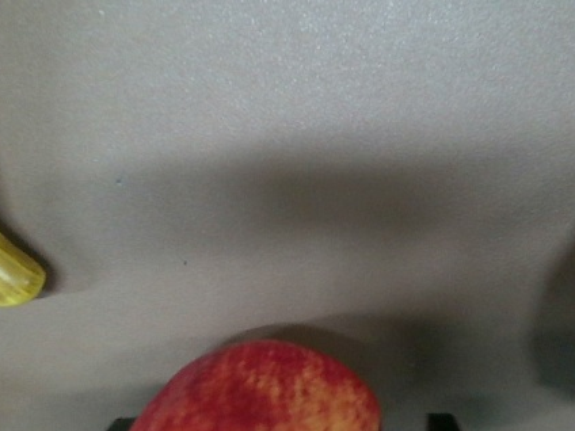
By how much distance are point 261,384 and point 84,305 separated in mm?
74

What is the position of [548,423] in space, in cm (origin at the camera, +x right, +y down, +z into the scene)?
(8.3, 6.6, 15.9)

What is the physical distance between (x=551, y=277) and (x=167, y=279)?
11.5 centimetres

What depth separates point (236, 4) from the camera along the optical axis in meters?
0.143

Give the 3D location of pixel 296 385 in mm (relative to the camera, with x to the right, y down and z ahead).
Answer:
(2, 40, 122)

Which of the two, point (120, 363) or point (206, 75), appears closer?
point (206, 75)

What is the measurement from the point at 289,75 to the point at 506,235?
76 millimetres

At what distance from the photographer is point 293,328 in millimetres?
161

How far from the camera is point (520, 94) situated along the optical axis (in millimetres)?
139

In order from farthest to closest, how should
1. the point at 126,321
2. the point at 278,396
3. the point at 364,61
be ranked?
the point at 126,321, the point at 364,61, the point at 278,396

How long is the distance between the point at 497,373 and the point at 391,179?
0.069m

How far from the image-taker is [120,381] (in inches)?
6.78

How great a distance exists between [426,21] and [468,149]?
0.119 feet

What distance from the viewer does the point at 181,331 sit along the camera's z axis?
166 millimetres

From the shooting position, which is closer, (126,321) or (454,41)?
(454,41)

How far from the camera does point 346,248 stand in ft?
0.505

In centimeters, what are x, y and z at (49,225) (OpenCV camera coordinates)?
(-7.2, 0.3, 16.3)

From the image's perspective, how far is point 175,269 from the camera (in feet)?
0.529

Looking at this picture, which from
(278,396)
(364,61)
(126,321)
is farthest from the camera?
(126,321)

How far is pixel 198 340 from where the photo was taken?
0.544ft

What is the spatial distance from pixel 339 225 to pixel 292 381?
4.9 cm

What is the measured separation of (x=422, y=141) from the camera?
14.5 cm

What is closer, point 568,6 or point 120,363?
point 568,6
